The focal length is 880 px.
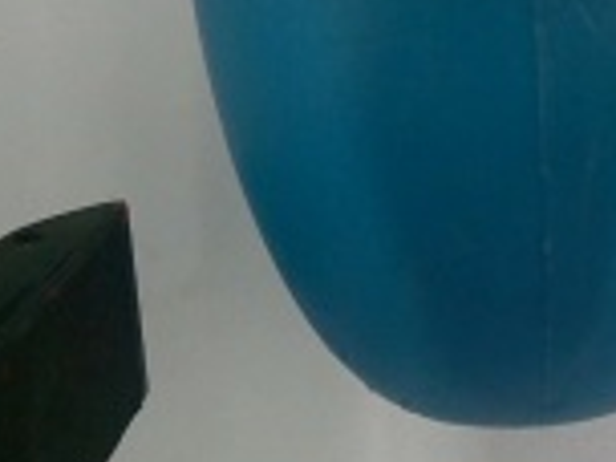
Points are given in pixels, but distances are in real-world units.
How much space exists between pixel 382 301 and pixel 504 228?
1.2 cm

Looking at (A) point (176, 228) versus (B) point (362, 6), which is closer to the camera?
(B) point (362, 6)

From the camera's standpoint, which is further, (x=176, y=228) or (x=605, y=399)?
(x=176, y=228)

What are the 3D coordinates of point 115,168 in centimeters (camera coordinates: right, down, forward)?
(-4.9, -1.7, 24.0)

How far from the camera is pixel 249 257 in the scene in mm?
231

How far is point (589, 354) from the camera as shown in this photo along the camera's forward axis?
72 mm

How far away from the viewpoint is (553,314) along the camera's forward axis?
6.8 cm

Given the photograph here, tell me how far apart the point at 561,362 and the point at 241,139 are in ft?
0.106

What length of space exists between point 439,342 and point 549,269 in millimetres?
12

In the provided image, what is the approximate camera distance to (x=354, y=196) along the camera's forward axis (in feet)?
0.215

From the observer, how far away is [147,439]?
0.760 ft

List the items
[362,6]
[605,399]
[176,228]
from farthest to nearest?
[176,228]
[605,399]
[362,6]

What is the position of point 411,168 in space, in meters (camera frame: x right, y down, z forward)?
(0.008, -0.004, 0.063)

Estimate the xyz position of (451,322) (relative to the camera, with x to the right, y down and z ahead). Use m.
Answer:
(0.012, 0.007, 0.070)

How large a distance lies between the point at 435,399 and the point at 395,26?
37 millimetres

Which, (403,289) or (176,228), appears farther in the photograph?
(176,228)

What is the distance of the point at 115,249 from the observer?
95mm

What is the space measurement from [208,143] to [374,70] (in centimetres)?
17.9

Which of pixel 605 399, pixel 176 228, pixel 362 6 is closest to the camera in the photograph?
pixel 362 6

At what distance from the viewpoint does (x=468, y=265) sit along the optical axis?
0.066 m

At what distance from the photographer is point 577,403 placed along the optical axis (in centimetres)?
7.8

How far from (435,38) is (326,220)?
0.018 m

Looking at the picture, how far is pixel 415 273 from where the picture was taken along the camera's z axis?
6.8 centimetres
